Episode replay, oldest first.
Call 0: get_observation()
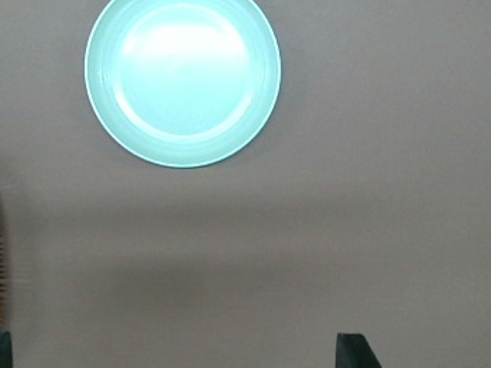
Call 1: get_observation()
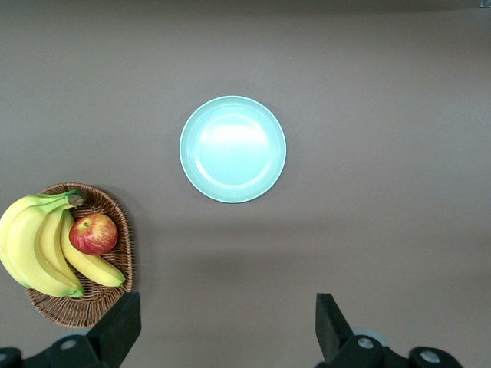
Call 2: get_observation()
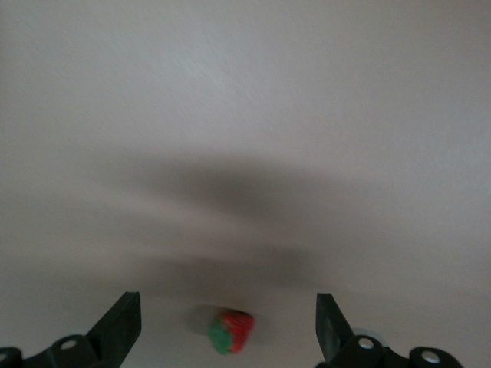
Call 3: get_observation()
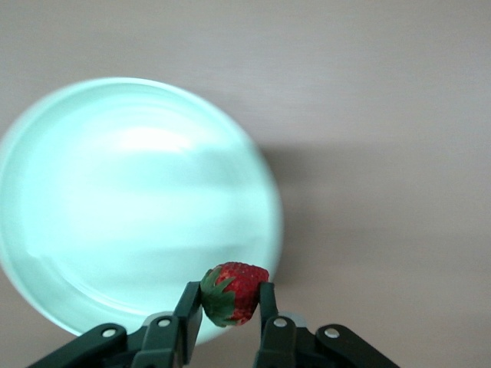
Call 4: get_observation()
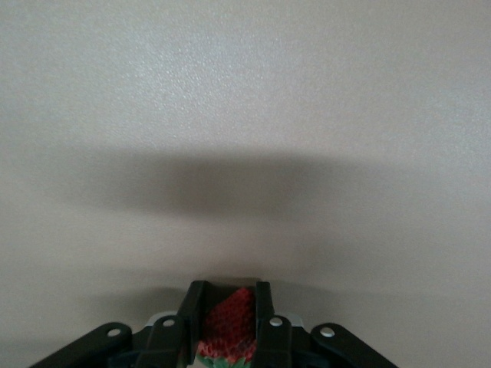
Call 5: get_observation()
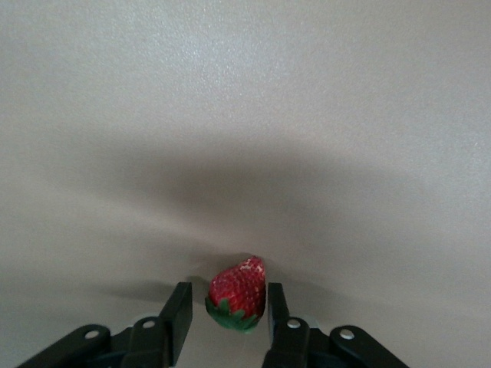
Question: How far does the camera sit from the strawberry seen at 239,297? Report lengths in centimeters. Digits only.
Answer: 14.0

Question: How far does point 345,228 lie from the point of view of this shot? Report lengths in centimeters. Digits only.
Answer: 16.2

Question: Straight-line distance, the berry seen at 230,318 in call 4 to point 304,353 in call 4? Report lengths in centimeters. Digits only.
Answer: 4.4

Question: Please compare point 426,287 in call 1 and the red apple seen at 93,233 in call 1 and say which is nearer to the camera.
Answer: red apple seen at 93,233 in call 1

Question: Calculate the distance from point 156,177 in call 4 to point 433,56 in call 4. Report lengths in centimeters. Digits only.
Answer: 14.6

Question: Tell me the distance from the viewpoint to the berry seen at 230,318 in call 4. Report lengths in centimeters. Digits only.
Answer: 13.9

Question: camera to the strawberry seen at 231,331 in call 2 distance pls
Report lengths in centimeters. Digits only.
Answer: 23.9

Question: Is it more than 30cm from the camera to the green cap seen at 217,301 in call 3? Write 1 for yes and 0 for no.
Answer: 0

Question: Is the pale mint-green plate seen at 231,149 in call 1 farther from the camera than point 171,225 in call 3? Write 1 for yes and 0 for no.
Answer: 1

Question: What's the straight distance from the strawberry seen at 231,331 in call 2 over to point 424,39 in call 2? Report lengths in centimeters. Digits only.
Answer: 27.1

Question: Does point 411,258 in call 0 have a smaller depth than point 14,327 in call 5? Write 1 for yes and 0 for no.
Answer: 0

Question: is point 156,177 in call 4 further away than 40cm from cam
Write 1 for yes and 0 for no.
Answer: 0

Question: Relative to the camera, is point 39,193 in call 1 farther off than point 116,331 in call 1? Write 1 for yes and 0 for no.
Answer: 1

